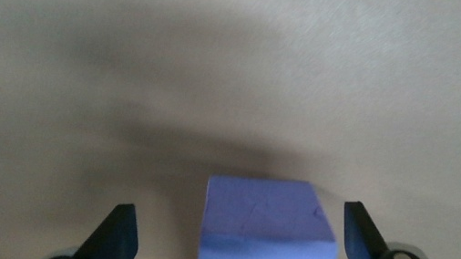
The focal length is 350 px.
Say how far the tool tip is from the purple block located at <267, 242>. In cm, please. Number only. 2
